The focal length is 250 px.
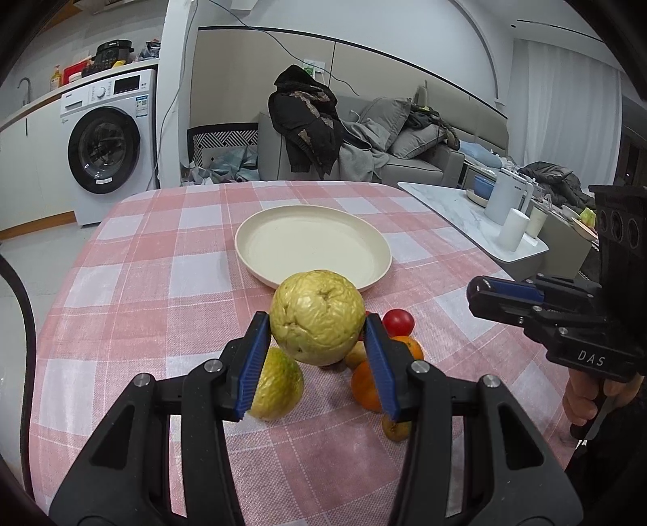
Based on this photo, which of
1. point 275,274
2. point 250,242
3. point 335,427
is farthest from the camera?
point 250,242

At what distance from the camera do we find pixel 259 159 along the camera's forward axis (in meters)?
1.776

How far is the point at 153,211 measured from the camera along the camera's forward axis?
39.1cm

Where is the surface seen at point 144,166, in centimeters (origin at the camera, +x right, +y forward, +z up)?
(-106.1, 118.5, 53.8)

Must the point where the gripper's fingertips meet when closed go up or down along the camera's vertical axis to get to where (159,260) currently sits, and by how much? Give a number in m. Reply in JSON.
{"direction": "up", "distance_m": 0.027}

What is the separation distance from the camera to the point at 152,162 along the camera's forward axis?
3.961 ft

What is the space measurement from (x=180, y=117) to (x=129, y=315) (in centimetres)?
158.4

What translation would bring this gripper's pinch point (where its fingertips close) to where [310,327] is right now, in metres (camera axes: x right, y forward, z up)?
(-0.003, -0.028, 0.004)

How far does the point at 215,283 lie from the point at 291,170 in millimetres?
1027

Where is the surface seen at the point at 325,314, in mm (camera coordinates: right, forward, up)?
(4, 104, -25)

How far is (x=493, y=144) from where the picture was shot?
2429 millimetres

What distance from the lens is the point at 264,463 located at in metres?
0.126

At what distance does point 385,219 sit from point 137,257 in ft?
1.441

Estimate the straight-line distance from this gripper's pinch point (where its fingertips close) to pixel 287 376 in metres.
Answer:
0.051

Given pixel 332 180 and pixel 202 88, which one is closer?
pixel 332 180

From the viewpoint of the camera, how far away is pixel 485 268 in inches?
14.88

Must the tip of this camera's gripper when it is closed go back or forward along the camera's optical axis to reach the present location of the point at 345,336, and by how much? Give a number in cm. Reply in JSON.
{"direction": "back", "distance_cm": 2.7}

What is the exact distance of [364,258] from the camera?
0.340 metres

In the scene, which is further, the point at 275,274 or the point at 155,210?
the point at 155,210

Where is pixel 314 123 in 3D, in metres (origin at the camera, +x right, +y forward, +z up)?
(-0.012, 1.059, 0.615)

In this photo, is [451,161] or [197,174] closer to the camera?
[197,174]

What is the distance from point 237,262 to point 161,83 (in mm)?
1529

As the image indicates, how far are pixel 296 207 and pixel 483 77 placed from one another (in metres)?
3.445

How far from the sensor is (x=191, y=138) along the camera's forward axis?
1.608 m

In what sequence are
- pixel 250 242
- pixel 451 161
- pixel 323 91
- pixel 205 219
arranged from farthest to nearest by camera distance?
pixel 451 161, pixel 323 91, pixel 205 219, pixel 250 242

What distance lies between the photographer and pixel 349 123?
1405 millimetres

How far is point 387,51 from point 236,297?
249.6 cm
